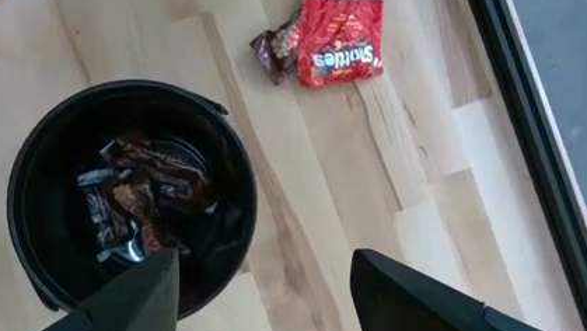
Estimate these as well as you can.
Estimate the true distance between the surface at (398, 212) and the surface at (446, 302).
0.345 m
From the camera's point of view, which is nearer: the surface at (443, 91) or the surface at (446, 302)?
the surface at (446, 302)
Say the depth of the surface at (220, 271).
0.279 m
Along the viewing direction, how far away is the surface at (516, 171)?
0.445 m
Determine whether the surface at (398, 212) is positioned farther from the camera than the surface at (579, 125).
no
